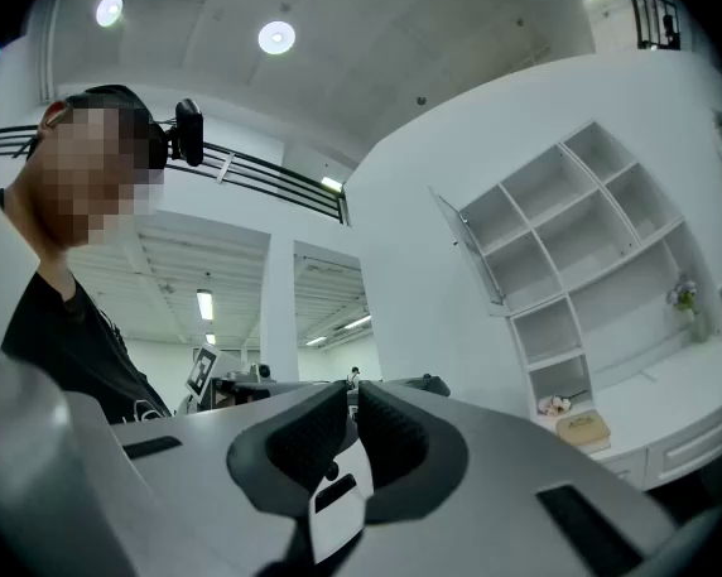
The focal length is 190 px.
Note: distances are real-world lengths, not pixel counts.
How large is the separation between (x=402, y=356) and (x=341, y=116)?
180.07 inches

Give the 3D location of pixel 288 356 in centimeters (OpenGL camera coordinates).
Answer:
(-52.6, -50.3, -129.6)

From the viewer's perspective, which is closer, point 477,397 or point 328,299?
point 477,397

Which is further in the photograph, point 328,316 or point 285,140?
point 328,316

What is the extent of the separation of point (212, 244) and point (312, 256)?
121.9 cm

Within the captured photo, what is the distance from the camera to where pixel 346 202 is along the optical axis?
2.69m

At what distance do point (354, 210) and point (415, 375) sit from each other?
208.7cm

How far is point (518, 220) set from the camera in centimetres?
94.9

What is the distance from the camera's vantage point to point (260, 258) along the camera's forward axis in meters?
2.22

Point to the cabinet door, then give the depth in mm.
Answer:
(473, 255), 766 mm

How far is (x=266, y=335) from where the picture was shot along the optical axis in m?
1.25

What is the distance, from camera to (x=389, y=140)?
204.3cm

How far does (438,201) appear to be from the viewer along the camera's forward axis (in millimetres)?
833

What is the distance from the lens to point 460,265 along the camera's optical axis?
1271mm

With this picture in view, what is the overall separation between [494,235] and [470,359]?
81.6 cm

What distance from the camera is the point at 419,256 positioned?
1550mm

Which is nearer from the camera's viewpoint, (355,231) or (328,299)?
(355,231)

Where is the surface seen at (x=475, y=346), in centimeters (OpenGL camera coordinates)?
(73.9, -37.6, -111.5)
